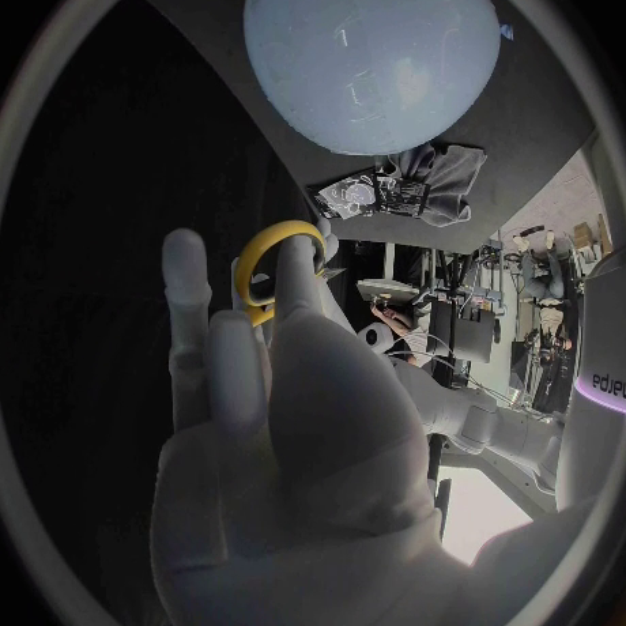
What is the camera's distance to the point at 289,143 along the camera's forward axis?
0.316 m

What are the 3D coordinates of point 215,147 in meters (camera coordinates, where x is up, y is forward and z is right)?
(0.480, 0.501, -0.350)

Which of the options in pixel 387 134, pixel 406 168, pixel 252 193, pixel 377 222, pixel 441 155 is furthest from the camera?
pixel 252 193

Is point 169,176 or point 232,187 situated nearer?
point 169,176

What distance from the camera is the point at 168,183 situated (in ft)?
1.232

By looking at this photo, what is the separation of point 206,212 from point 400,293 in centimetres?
163.1

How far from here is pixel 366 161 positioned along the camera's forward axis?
32.9 cm

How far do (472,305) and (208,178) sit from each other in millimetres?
1866

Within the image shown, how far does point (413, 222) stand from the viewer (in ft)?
1.658

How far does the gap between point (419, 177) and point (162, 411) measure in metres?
0.857

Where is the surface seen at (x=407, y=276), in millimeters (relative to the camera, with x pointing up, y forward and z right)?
(336, 1948, 1101)

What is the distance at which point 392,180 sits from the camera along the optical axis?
345 mm

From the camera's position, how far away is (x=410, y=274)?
1914 millimetres

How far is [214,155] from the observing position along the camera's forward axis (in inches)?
19.95

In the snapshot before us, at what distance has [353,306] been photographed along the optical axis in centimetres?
316.1

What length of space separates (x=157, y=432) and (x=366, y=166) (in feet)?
2.701

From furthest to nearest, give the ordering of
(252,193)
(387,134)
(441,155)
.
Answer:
(252,193)
(441,155)
(387,134)

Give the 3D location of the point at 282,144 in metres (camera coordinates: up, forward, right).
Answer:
(0.282, 0.318, -0.063)

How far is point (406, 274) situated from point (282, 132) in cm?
203.9

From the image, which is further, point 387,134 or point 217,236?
point 217,236

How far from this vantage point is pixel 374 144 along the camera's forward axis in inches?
4.04

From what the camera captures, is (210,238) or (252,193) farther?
(252,193)

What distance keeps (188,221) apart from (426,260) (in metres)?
2.014
